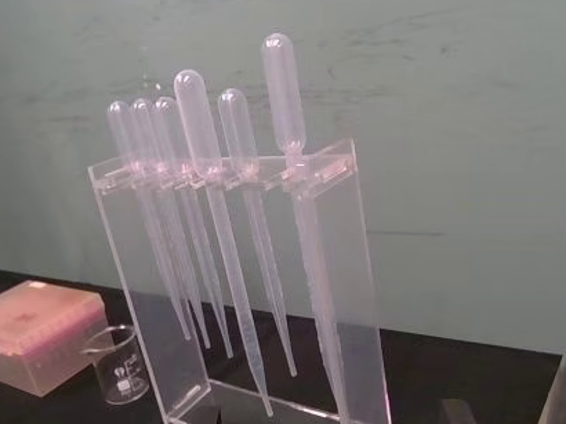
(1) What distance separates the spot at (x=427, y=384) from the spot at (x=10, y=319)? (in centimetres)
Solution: 35.0 cm
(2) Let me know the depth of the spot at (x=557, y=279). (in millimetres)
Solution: 605 mm
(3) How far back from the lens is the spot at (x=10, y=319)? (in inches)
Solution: 18.4 in
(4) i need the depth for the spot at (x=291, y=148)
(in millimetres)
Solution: 253 mm
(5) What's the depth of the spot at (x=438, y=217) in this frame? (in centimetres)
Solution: 66.4 cm
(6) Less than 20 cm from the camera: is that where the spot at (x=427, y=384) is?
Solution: No
